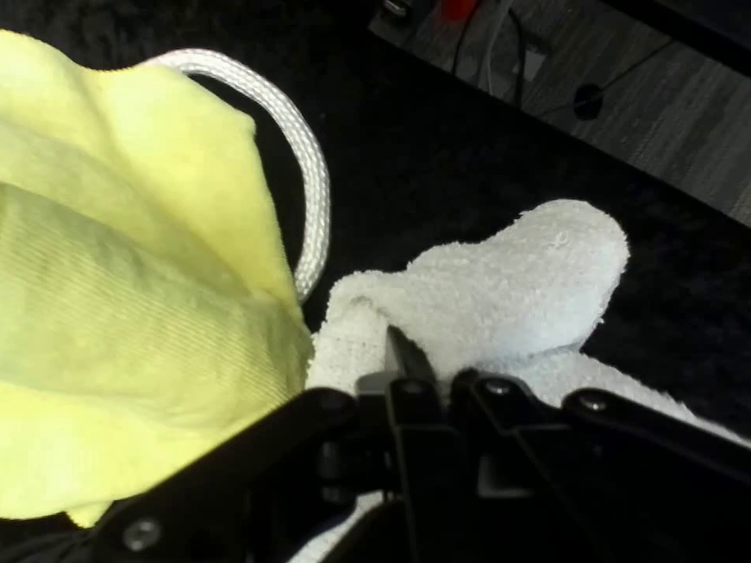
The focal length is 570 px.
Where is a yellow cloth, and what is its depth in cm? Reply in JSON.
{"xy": [106, 345], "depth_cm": 18.4}
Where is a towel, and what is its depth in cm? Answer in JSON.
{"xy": [494, 302], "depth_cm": 15.3}
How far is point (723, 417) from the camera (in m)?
0.284
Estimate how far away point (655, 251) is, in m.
0.298
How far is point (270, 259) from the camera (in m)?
0.282
